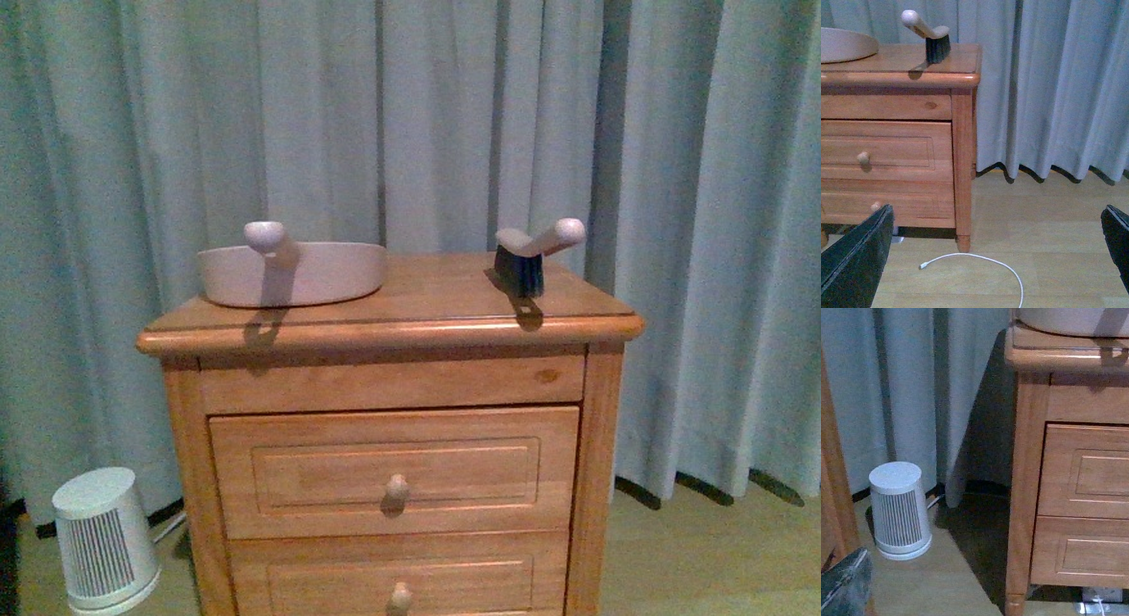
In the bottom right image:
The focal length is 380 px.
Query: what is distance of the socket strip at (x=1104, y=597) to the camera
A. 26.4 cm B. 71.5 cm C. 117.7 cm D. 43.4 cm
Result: B. 71.5 cm
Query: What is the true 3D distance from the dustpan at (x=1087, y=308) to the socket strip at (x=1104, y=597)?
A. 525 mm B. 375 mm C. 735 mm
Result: A. 525 mm
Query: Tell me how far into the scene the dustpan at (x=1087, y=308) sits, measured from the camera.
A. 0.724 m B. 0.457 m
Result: B. 0.457 m
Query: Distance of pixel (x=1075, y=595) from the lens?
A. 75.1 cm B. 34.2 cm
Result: A. 75.1 cm
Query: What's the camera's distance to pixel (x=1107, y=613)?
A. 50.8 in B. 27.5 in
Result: B. 27.5 in
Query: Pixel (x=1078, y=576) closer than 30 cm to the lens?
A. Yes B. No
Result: B. No
